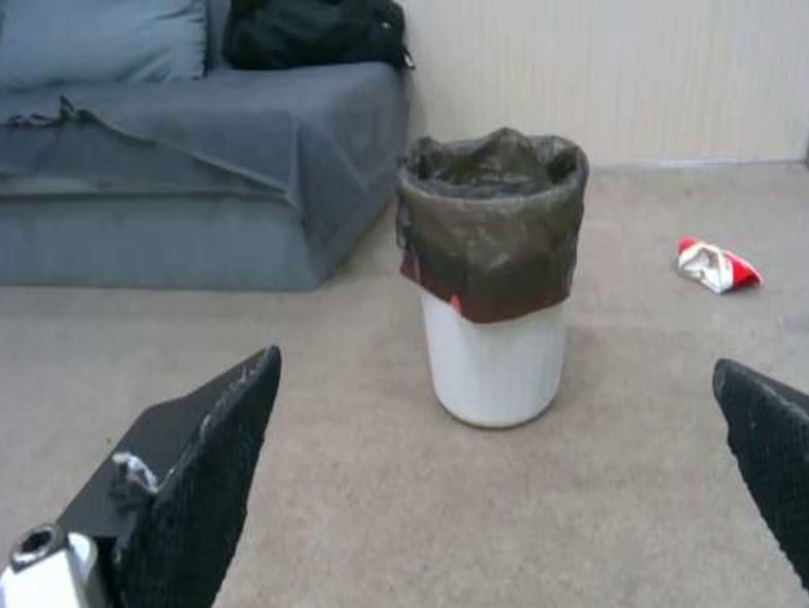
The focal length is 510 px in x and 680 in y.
Operator: Work out how far the trash bin is from the camera's viewpoint. No need to be exact.
Robot: 57 centimetres
Operator: How wide does the trash bin measure? No need to be exact.
Robot: 22 centimetres
